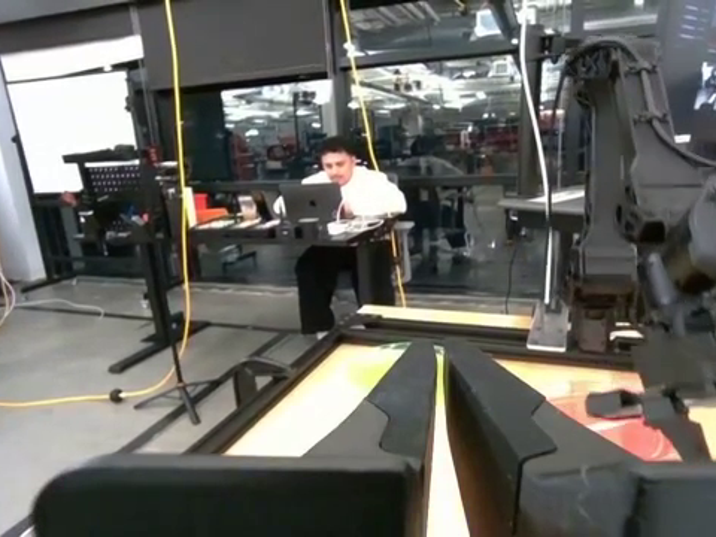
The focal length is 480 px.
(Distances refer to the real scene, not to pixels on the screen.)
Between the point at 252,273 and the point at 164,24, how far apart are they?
191.8 centimetres

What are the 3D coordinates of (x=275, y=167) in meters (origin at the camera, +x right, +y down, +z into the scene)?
(-0.616, -0.760, 3.705)

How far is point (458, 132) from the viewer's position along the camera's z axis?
3.407 metres

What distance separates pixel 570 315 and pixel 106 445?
6.765 feet

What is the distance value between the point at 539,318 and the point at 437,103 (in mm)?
2982

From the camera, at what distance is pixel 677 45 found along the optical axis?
0.765 metres

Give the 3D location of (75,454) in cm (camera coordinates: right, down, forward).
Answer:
(-114.8, 75.8, 202.6)

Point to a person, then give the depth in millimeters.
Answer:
[369,191], 2521 millimeters

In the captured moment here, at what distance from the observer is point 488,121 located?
10.958ft

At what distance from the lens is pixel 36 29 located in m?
3.893

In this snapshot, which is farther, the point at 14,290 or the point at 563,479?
the point at 14,290

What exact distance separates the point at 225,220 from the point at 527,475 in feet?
8.163

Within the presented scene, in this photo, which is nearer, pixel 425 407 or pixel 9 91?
pixel 425 407

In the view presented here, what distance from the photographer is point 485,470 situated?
0.072 metres

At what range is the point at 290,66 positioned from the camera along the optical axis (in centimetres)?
339.4

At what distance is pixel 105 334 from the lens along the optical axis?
3.353 metres

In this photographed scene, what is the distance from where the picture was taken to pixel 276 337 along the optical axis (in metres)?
2.982

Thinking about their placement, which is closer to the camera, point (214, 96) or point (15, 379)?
point (15, 379)
